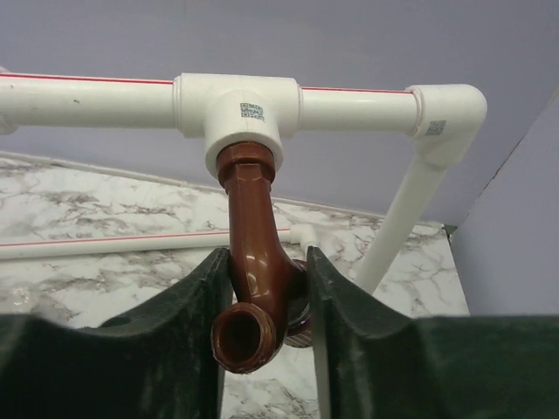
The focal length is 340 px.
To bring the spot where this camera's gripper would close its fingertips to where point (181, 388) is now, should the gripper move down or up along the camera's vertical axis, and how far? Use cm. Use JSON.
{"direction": "down", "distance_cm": 1.9}

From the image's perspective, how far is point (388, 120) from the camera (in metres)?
0.197

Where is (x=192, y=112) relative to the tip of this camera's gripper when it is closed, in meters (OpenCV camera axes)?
(-0.039, -0.069, 0.021)

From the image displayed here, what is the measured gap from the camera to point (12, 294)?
1.552 feet

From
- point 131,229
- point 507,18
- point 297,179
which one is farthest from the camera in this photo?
point 297,179

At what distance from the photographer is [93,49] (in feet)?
1.683

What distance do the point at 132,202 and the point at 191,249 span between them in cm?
15.8

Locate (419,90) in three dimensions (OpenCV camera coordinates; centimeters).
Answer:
(8.0, -7.1, 19.7)

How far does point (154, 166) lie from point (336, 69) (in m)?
0.396

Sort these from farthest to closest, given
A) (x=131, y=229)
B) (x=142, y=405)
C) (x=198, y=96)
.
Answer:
(x=131, y=229) > (x=198, y=96) > (x=142, y=405)

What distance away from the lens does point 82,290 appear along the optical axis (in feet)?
1.641

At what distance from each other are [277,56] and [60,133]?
1.462 feet

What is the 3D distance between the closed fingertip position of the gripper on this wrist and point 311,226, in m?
0.459

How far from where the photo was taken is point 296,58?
49.2cm

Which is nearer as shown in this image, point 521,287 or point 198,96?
point 198,96

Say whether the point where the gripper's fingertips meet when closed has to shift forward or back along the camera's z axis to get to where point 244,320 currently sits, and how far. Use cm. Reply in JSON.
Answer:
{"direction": "back", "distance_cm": 4.7}

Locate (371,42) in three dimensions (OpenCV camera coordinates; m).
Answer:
(0.123, -0.234, 0.468)

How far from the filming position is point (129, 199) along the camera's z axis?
0.635 metres

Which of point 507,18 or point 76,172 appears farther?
point 76,172

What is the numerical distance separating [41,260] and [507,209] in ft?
2.464

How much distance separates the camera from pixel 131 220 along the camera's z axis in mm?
601

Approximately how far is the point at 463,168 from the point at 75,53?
66.8 centimetres

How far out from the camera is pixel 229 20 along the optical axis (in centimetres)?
46.3

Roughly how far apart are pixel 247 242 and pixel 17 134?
748mm

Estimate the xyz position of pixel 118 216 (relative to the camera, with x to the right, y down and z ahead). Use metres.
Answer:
(-0.291, 0.007, 0.605)

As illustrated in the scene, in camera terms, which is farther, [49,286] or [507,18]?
[49,286]

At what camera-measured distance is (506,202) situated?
56.8cm
